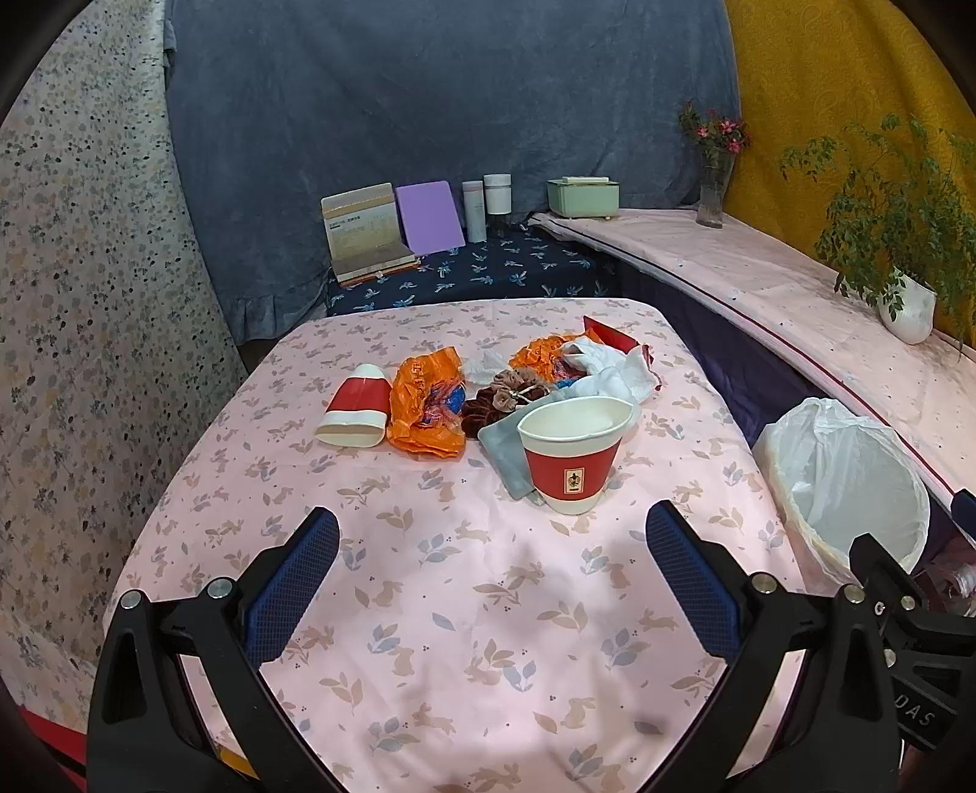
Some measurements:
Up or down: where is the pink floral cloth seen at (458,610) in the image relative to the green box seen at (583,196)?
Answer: down
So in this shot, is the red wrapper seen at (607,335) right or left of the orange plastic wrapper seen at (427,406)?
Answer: right
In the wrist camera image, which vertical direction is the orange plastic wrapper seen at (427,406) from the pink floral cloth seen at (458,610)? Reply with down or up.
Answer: up
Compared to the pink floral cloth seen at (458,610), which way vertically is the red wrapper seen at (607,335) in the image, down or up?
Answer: up
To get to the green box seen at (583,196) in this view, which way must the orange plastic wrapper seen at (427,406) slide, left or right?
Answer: right
